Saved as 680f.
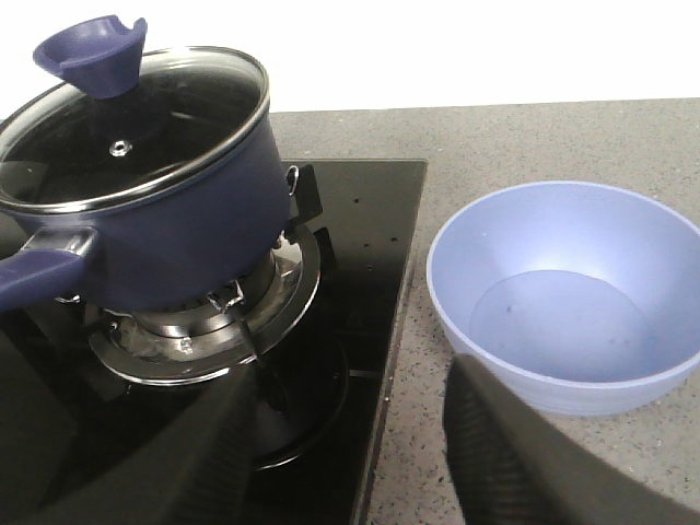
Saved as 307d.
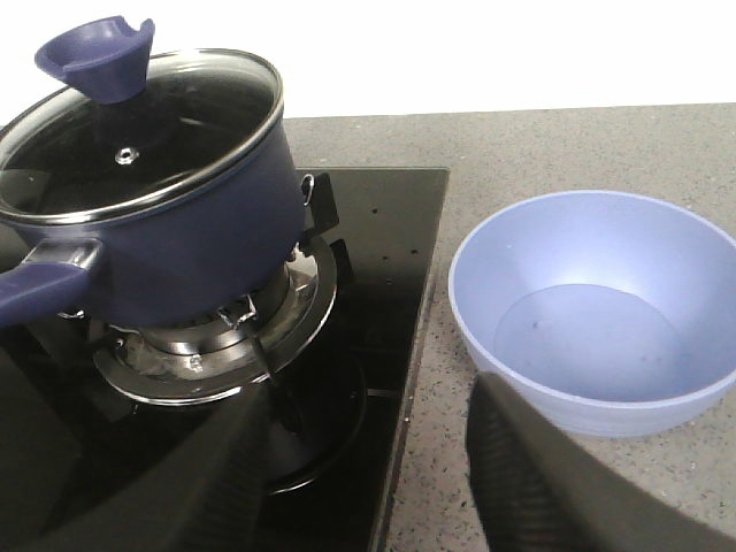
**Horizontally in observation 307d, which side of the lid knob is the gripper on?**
right

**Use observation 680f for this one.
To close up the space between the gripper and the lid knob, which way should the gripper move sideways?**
left

